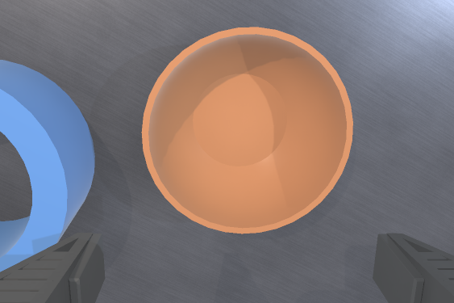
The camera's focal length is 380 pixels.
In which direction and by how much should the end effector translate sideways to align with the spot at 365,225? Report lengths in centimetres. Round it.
Right by 9 cm
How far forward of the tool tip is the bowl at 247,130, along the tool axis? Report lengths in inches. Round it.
4 in
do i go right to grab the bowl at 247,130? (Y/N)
Y
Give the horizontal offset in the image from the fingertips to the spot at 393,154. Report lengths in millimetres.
Right by 98 mm
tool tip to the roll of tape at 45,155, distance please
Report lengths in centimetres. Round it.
10 cm
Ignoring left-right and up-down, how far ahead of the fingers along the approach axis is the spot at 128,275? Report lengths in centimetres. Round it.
11 cm
